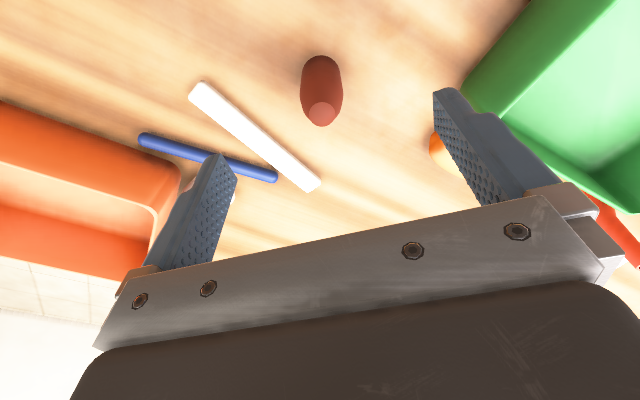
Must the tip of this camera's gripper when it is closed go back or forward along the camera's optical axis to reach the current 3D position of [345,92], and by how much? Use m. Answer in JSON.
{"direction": "forward", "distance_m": 0.049}

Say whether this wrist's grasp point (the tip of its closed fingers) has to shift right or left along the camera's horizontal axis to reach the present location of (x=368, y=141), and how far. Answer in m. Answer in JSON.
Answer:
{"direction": "right", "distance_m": 0.036}

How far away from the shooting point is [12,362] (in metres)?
1.88

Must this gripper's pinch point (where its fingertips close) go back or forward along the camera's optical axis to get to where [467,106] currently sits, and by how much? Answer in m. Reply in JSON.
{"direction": "back", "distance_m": 0.035}

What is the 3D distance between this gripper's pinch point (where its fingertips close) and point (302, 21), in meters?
0.08

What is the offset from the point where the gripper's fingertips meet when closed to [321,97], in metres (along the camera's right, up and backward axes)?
(-0.001, 0.022, 0.003)

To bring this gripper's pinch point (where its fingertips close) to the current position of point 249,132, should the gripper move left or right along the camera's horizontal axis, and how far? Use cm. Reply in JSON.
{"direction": "left", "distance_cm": 5.4}

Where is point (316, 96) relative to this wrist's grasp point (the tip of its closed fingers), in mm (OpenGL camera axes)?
(-4, 23, 2)

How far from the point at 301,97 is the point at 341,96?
23mm

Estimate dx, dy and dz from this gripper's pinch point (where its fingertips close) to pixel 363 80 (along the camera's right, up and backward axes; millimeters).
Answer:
(27, 50, -44)

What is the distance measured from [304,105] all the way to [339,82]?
0.03 metres

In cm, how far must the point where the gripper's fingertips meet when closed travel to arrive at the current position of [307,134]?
7.5

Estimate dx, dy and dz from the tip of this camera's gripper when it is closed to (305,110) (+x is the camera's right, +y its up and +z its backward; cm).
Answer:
(-1.0, 1.7, -0.4)

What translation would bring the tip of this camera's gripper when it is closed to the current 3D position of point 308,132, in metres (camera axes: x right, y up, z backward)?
(-0.011, 0.021, -0.070)

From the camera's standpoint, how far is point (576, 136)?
0.22m

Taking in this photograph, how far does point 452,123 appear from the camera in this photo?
0.377 feet

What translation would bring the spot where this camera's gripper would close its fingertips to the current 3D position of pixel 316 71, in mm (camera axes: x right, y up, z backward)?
(-4, 42, -12)

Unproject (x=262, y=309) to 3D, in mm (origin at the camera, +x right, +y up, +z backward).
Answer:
(-13, -24, -63)

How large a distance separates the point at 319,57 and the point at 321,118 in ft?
0.19

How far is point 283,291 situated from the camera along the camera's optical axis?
65 millimetres
